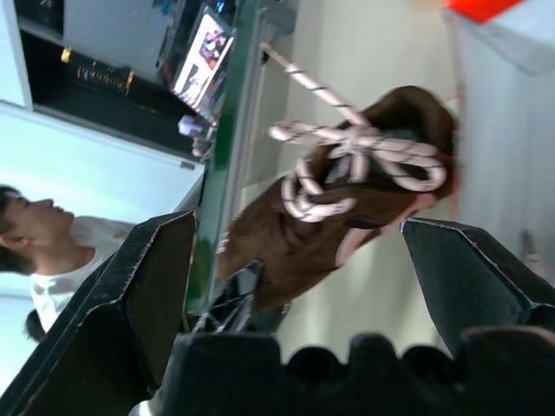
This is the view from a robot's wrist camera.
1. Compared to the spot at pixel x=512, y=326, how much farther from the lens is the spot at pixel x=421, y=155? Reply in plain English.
Looks like 8.4cm.
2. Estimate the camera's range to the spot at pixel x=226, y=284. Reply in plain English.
The camera is 18.7cm from the spot at pixel x=226, y=284.
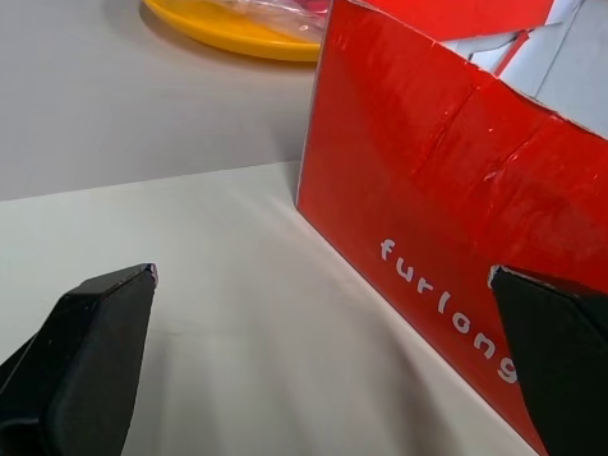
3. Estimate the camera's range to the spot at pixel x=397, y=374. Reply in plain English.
The camera is 15.5cm from the spot at pixel x=397, y=374.
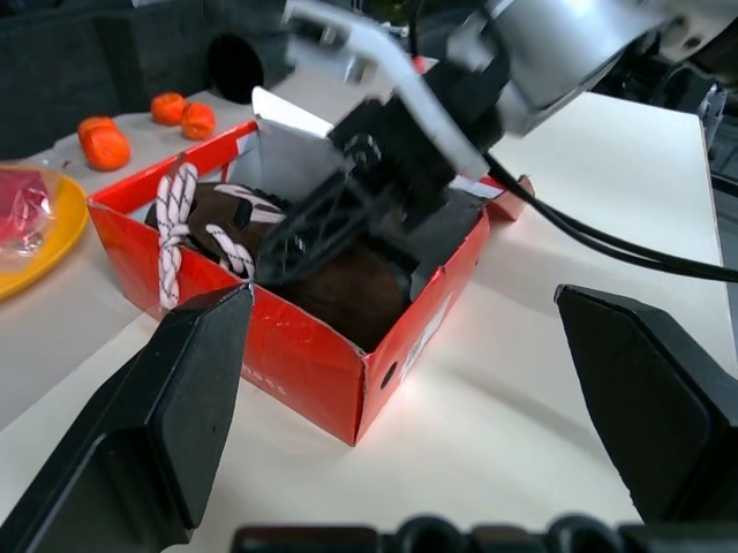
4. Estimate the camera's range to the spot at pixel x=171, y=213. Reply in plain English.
The camera is 23.7cm from the spot at pixel x=171, y=213.
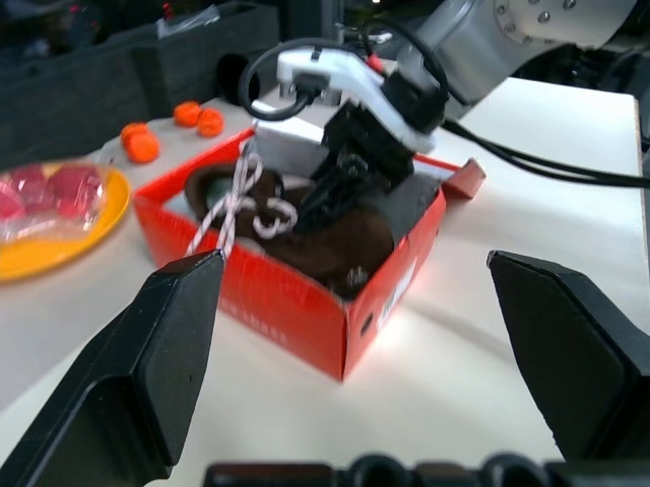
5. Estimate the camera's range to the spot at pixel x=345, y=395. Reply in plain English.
The camera is 25.0cm from the spot at pixel x=345, y=395.
